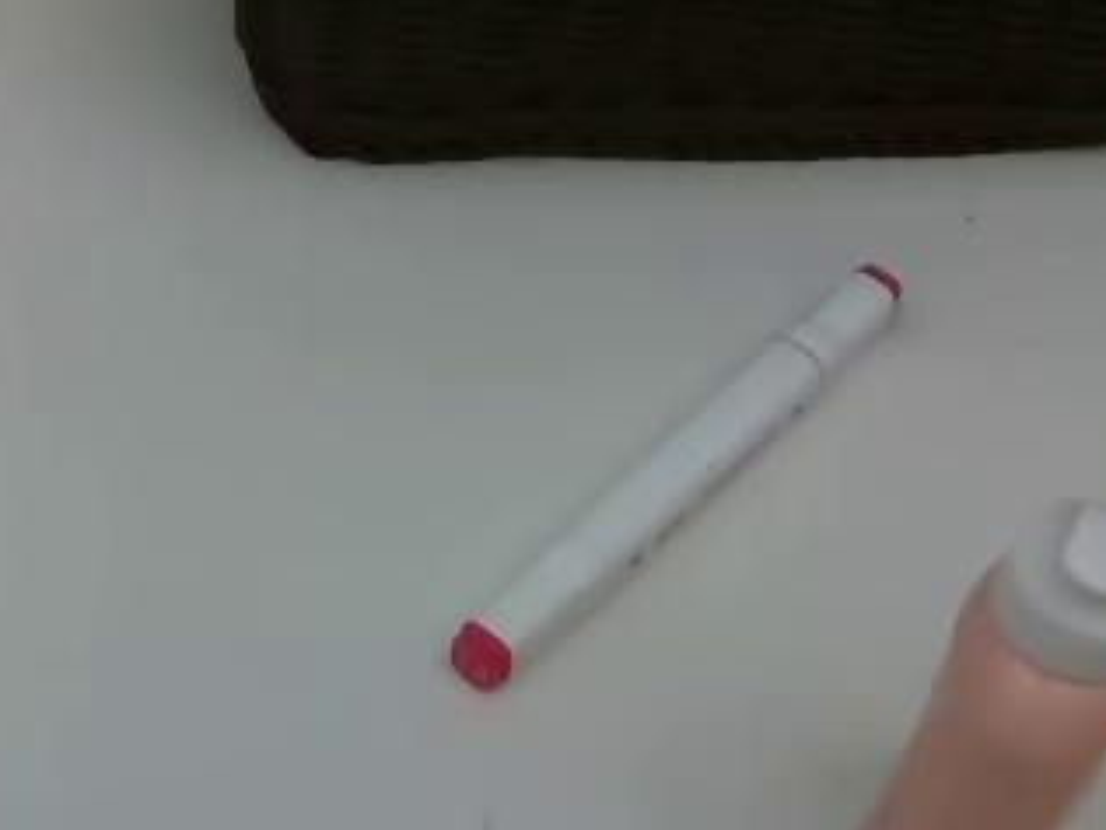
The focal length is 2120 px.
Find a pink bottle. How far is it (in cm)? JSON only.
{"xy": [999, 768], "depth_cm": 35.5}
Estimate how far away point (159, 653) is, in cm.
43.9
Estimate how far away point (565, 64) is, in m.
0.483
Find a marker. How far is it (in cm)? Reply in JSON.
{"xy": [680, 478], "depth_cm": 46.3}
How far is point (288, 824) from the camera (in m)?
0.425
